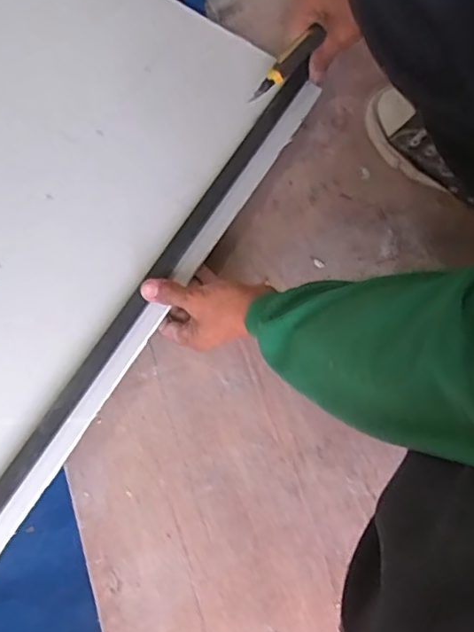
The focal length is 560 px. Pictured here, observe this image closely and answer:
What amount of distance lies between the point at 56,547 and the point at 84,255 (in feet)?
2.753

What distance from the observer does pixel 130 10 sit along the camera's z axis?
74.5cm

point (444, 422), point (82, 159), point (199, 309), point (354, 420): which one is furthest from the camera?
point (82, 159)

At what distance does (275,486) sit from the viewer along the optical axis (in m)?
0.607

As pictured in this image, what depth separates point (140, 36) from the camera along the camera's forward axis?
2.399 ft

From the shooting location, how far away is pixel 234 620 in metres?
0.558

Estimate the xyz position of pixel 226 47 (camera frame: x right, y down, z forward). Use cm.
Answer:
(-1.7, -32.6, 73.0)

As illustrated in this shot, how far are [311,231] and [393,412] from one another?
397 mm

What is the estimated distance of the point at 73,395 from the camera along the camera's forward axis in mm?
572

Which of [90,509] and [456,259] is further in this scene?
[456,259]

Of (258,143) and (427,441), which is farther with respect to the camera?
(258,143)

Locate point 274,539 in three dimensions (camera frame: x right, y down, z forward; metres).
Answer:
(0.039, 0.245, 0.587)

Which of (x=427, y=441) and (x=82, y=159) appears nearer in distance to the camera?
(x=427, y=441)

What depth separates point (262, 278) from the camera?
26.73 inches

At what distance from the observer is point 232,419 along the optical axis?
628mm

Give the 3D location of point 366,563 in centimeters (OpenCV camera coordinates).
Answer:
(6.6, 12.8, 27.9)

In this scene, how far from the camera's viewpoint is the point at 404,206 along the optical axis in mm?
698

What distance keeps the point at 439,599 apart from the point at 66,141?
2.033 feet

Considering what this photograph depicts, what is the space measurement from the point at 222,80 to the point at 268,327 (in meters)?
0.370

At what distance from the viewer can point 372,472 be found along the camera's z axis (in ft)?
1.976

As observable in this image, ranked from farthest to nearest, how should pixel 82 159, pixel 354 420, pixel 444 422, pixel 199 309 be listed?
pixel 82 159, pixel 199 309, pixel 354 420, pixel 444 422

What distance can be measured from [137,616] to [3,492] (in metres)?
0.195

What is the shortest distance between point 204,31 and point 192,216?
0.265 metres
